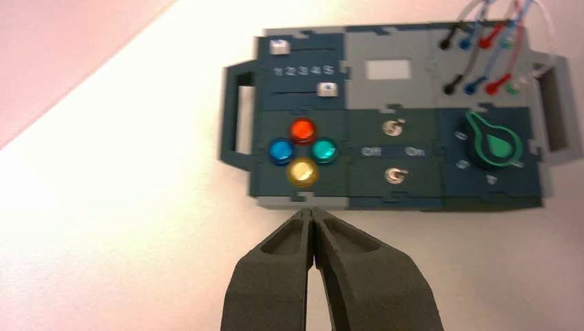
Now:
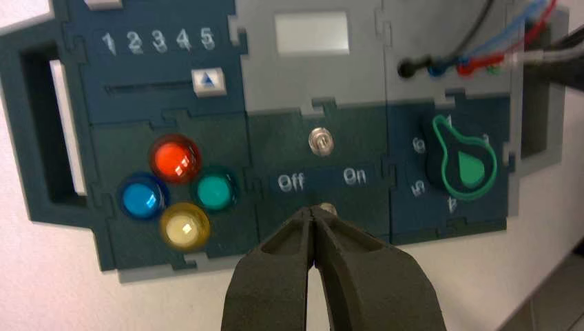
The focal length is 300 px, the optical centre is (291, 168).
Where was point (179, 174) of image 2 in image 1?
[303, 139]
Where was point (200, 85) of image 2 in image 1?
[323, 89]
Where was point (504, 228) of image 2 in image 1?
[542, 207]
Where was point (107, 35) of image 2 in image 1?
[275, 68]
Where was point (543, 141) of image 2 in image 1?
[564, 139]
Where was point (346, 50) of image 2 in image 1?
[408, 78]
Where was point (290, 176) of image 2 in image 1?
[371, 148]
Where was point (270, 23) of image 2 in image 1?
[363, 64]
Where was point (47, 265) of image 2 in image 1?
[196, 219]
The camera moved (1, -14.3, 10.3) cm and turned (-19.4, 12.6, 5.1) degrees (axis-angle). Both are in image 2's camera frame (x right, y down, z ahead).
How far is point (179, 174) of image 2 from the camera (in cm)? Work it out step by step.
In image 1: (303, 139)
Lens distortion: small
Without the rotation = (303, 139) rotated by (19.4, -12.6, -5.1) degrees = (226, 29)
Parallax in y = 29 - 174 = -145 px
Pixels from centre = 29 - 168 = -139 px
Depth = (focal length × move down - pixels from centre × move ahead) / parallax = (300 × (-14.3) - (-139) × 10.3) / (-145) = (-4290 - (-1431.7)) / (-145) = -2858.3 / (-145) = 19.7 cm
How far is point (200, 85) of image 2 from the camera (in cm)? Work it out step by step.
In image 1: (323, 89)
Lens distortion: small
Without the rotation = (323, 89) rotated by (19.4, -12.6, -5.1) degrees = (242, -36)
Parallax in y = -36 - 85 = -121 px
Pixels from centre = -36 - 168 = -204 px
Depth = (focal length × move down - pixels from centre × move ahead) / parallax = (300 × (-14.3) - (-204) × 10.3) / (-121) = (-4290 - (-2101.2)) / (-121) = -2188.8 / (-121) = 18.1 cm
